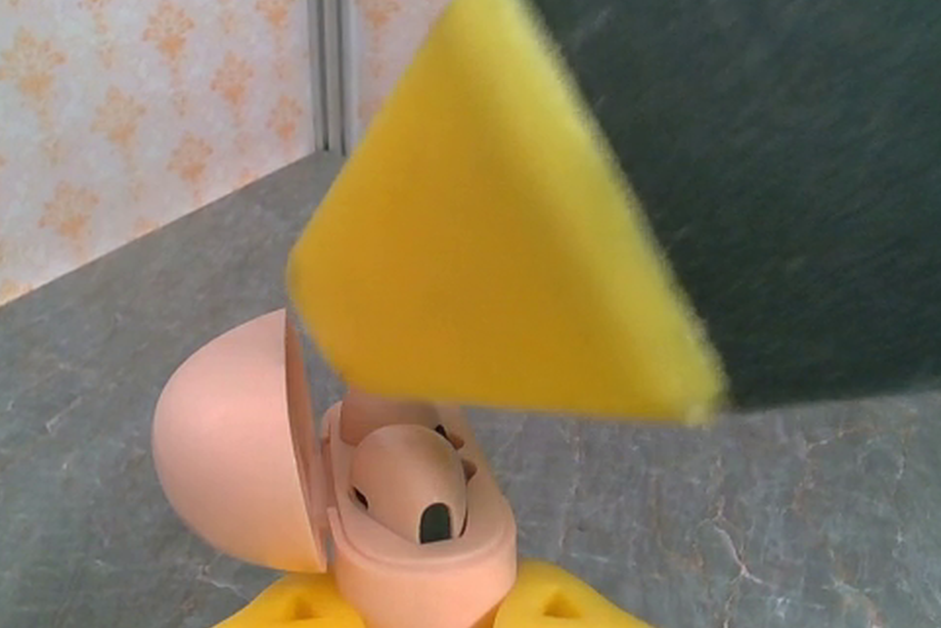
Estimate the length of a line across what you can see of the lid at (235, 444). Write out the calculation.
True span ~ 2.5 cm
Edge pixels: (217, 338), (255, 562)
Apparent span = sqrt((255 - 217)**2 + (562 - 338)**2) = 227 px
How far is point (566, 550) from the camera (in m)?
0.423
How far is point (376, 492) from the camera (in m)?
0.081
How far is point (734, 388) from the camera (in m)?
0.051
